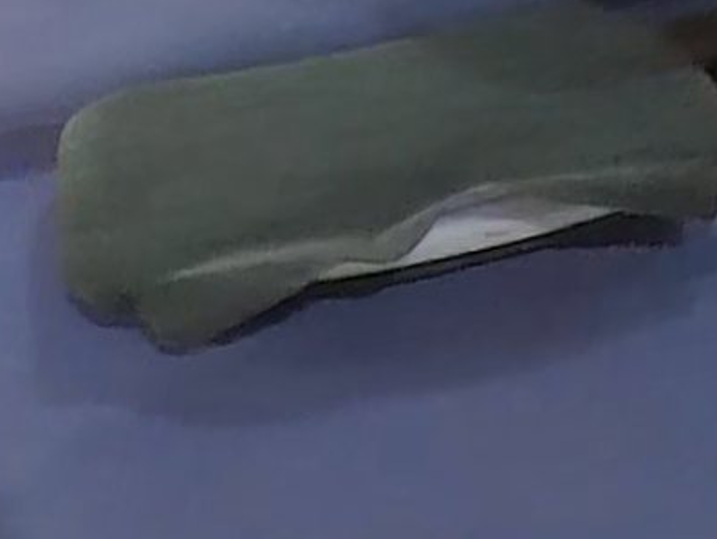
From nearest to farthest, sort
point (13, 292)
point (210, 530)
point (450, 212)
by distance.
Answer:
point (210, 530) < point (450, 212) < point (13, 292)

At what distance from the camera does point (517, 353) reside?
0.615 m

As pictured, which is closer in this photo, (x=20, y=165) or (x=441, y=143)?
(x=441, y=143)

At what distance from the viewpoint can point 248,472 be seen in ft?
1.953

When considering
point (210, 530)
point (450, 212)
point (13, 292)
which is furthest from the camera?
point (13, 292)

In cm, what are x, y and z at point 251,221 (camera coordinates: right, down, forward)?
(-6.6, -3.0, 65.9)

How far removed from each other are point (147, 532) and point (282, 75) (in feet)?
1.107

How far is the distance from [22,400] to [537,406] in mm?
317

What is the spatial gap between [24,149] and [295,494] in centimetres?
33.3

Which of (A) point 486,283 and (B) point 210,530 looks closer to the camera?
(B) point 210,530

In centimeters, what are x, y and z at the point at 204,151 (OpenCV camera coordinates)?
(-10.3, -7.9, 71.1)

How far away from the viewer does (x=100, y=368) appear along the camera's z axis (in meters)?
0.655

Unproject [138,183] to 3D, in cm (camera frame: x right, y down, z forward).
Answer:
(-14.3, -5.6, 68.7)

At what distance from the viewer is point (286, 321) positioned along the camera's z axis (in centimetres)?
64.9

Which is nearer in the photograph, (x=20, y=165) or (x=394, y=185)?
(x=394, y=185)

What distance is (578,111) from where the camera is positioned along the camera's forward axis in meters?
0.671

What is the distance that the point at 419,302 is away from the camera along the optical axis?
65.8 centimetres

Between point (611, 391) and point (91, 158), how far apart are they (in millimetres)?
368

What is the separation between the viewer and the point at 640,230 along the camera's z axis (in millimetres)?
683

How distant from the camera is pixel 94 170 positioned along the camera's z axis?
70.2cm

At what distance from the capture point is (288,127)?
2.333ft

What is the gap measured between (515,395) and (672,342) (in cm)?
9.8

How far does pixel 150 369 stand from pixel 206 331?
44 mm
